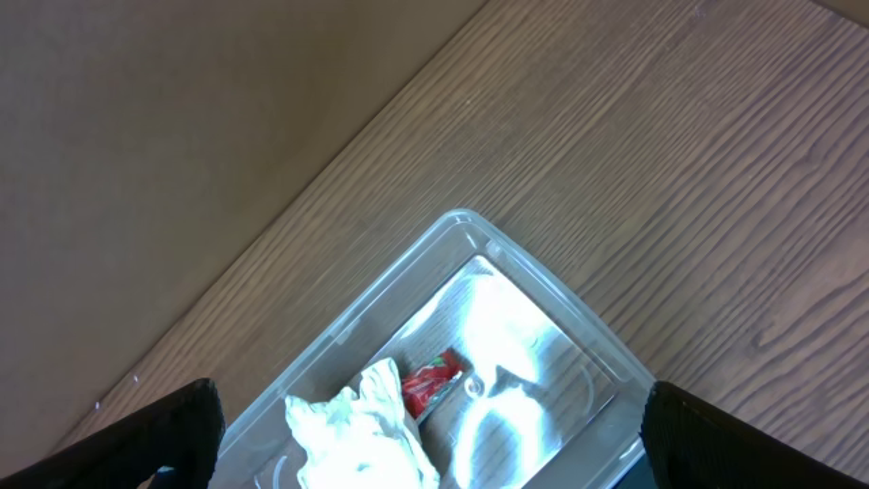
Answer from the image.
**Question:** Which way should the end effector shift to line up with the tub seen at <545, 294>, left or right?
**Answer:** right

**Question:** From the camera, how far is the tub seen at <545, 294>? Give it in centimeters.
**Answer:** approximately 35.8 centimeters

